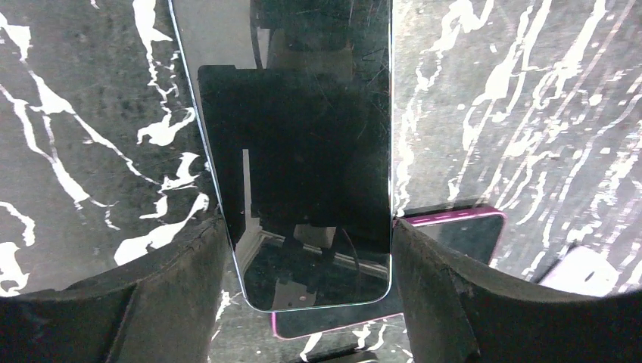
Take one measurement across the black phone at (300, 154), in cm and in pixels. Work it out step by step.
Actual size: about 7.0 cm
Endpoints: (208, 156), (391, 154)
Size in the image = sqrt((391 - 208)^2 + (156 - 154)^2) = 183 px
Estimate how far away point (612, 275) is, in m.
0.313
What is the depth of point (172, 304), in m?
0.088
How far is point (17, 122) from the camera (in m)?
0.108
